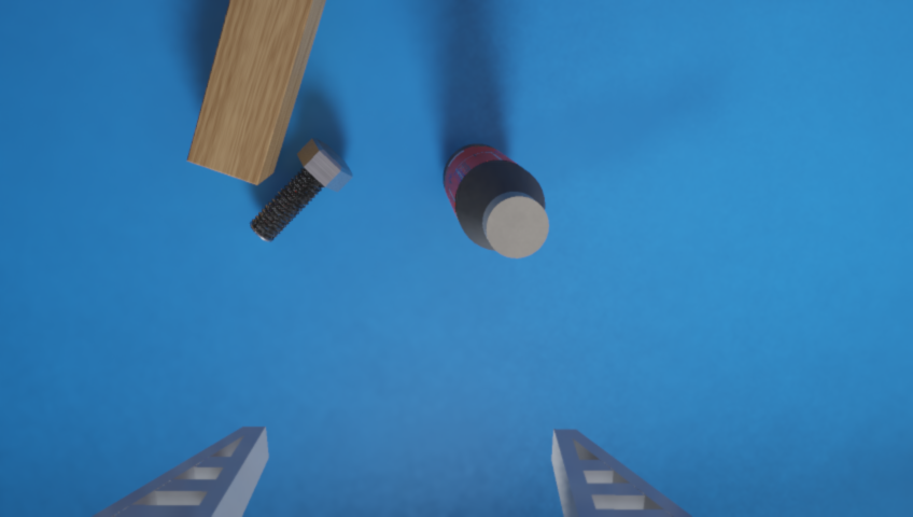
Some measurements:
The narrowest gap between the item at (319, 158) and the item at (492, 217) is 6.2 cm.
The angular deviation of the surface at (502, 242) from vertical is 90°.
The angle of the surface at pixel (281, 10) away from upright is 90°.
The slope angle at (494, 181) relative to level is 69°.
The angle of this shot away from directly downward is 17°.
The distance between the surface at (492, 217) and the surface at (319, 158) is 15.2 cm.
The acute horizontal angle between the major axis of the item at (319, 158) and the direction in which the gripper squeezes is 45°.
